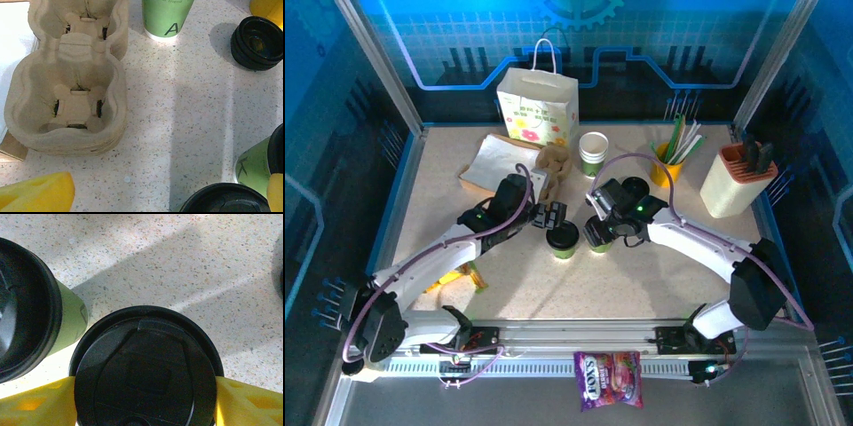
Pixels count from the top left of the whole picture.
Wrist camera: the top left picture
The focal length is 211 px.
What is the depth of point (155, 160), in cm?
27.0
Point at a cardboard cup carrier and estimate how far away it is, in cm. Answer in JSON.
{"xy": [75, 70], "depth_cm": 22.3}
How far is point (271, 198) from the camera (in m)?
0.089
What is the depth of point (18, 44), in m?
0.264
